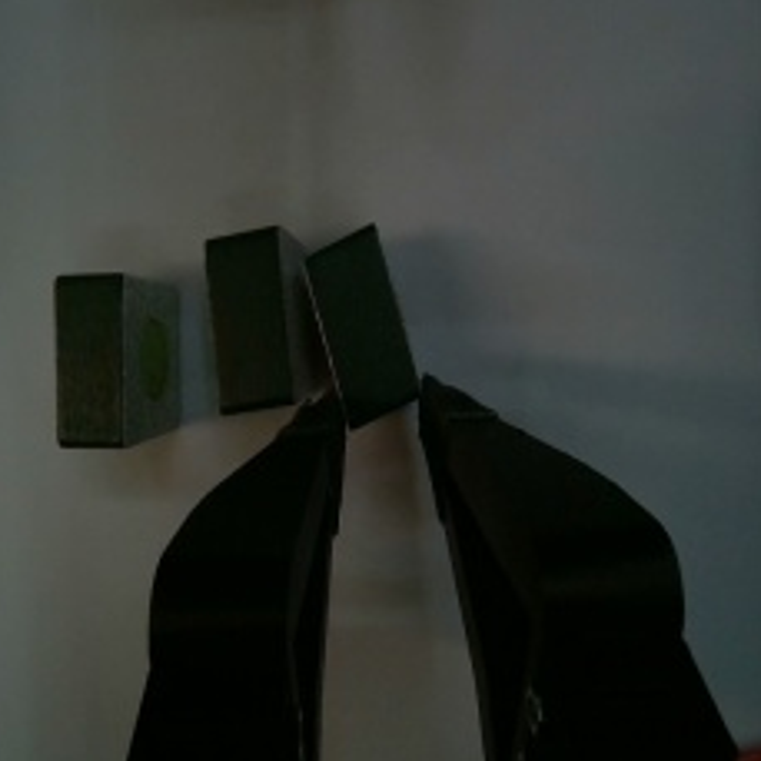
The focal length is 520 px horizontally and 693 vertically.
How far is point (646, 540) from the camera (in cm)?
7.3
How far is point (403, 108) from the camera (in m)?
0.16
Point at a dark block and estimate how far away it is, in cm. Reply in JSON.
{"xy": [360, 317], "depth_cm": 13.5}
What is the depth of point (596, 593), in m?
0.07
